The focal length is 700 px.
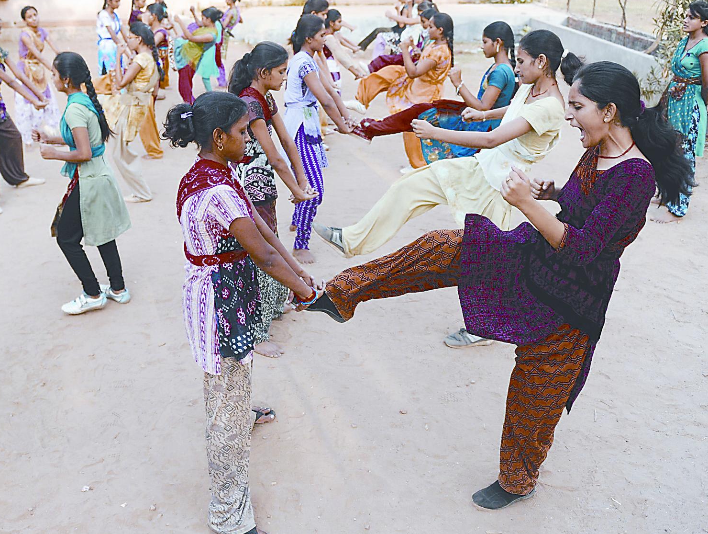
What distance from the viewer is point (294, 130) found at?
4.91m

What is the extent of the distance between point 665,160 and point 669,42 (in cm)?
749

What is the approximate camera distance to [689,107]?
20.8ft

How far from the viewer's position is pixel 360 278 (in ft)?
8.88

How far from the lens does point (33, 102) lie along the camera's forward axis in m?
6.71

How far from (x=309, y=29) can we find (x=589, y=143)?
2.81 m

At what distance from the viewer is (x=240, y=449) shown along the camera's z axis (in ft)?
8.85

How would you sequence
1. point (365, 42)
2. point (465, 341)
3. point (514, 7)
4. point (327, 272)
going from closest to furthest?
point (465, 341), point (327, 272), point (365, 42), point (514, 7)

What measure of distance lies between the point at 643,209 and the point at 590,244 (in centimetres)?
23

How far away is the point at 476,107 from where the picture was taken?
191 inches

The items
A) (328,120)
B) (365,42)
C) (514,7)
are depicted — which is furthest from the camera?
(514,7)

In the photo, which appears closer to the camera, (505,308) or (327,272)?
(505,308)

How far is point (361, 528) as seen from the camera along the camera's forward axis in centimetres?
286

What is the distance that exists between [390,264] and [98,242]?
241cm

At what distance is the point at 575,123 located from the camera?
250 centimetres

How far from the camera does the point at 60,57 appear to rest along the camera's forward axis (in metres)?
4.07

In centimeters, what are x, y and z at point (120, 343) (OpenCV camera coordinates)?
(-140, 46, 419)

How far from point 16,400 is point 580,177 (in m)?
2.99

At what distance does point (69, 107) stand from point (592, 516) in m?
3.53

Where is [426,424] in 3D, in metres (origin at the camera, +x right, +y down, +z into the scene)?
(0.37, 0.79, 3.52)

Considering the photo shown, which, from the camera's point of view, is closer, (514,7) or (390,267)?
(390,267)

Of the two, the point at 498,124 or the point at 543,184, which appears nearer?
the point at 543,184

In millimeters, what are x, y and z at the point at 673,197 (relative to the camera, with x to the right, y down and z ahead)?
(1183, -257, 2576)
